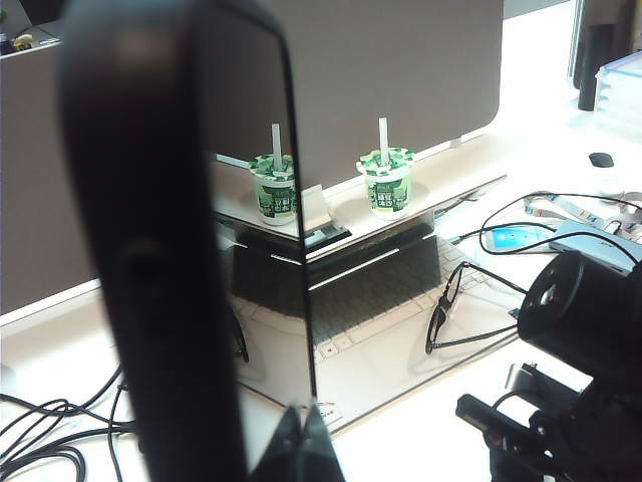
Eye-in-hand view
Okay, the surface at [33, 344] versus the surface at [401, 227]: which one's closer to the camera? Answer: the surface at [401, 227]
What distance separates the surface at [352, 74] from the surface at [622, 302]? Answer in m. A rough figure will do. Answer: 0.59 m
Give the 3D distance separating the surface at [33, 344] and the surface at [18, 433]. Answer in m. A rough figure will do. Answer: 0.16 m
